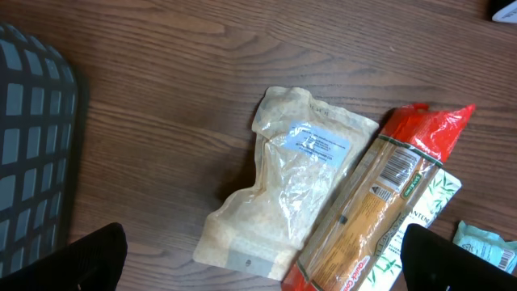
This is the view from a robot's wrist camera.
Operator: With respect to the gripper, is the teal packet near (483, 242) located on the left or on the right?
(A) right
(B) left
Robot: (A) right
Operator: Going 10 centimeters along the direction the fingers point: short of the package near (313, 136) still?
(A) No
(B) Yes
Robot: (B) Yes
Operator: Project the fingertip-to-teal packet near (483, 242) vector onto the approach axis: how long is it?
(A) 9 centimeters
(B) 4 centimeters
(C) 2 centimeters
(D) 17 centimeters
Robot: (D) 17 centimeters
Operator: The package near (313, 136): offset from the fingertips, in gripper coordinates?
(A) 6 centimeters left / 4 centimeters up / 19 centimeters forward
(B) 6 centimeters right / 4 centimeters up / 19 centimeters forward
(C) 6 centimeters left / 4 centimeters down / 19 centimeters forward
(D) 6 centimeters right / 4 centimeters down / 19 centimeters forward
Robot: (D) 6 centimeters right / 4 centimeters down / 19 centimeters forward
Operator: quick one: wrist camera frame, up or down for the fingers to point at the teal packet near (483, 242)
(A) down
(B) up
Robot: (A) down
